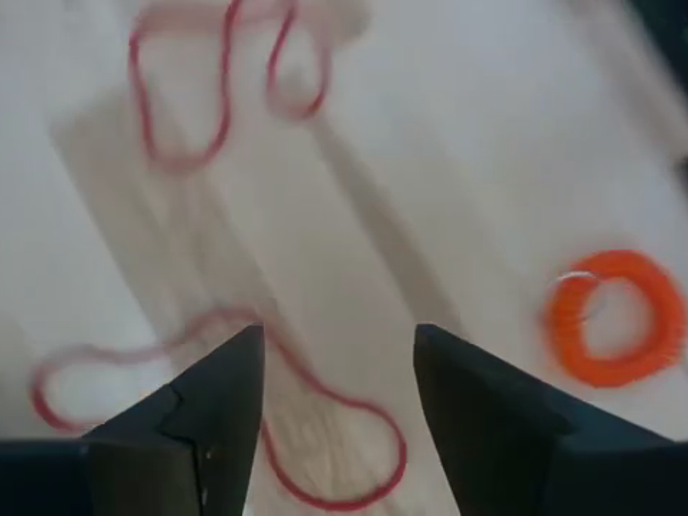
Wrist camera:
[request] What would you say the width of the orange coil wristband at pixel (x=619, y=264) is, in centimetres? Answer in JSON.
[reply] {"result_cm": 5.5}
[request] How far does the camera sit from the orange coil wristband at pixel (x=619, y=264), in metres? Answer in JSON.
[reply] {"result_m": 0.184}
